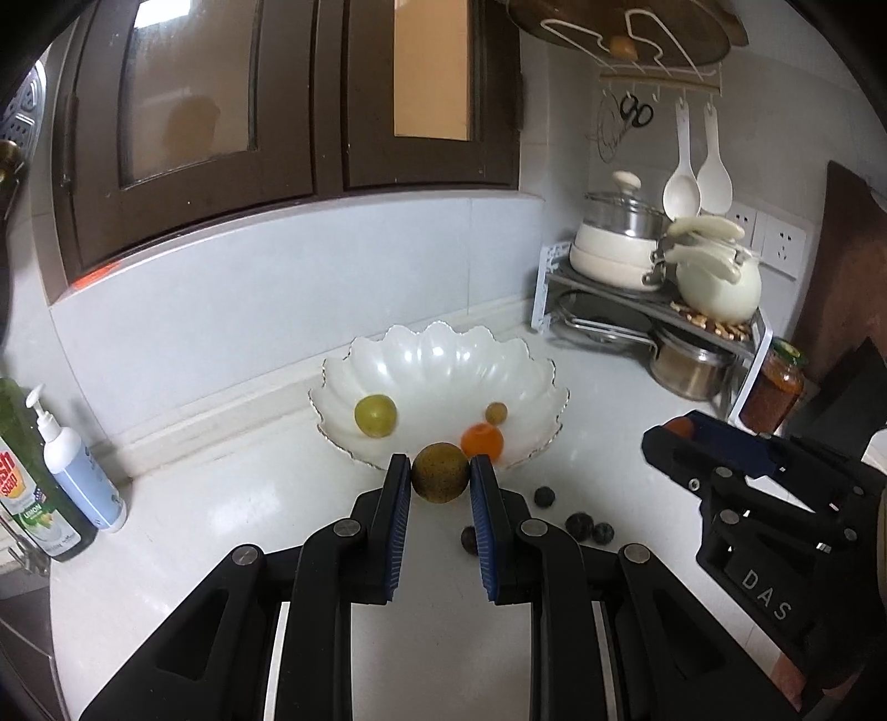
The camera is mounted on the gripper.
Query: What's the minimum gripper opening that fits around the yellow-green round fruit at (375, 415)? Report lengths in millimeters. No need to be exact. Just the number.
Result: 49
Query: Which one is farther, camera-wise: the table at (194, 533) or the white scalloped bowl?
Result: white scalloped bowl
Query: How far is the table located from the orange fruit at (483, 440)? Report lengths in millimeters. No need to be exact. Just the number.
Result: 328
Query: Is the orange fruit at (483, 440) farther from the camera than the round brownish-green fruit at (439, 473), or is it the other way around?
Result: orange fruit
